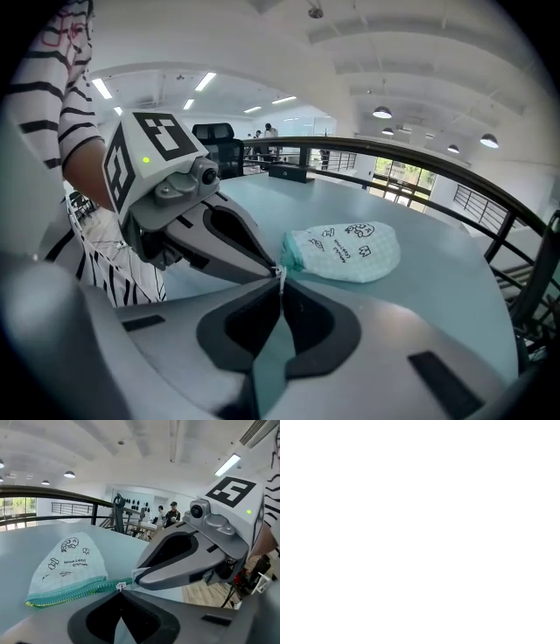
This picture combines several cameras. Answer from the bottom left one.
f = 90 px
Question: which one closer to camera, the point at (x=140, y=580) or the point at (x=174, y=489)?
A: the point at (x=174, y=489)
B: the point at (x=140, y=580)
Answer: B

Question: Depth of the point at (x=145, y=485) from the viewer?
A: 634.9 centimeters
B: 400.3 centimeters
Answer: B

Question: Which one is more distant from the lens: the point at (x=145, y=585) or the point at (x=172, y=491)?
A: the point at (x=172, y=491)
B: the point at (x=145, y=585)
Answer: A

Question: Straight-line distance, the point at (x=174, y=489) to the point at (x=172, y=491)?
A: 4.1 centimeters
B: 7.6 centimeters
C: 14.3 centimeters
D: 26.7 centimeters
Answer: C

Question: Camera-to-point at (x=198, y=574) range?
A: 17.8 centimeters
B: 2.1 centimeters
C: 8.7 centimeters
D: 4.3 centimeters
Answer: C

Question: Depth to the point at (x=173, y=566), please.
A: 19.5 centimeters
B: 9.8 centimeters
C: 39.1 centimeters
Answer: B

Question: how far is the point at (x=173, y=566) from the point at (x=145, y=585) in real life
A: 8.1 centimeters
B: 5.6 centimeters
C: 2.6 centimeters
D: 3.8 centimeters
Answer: D

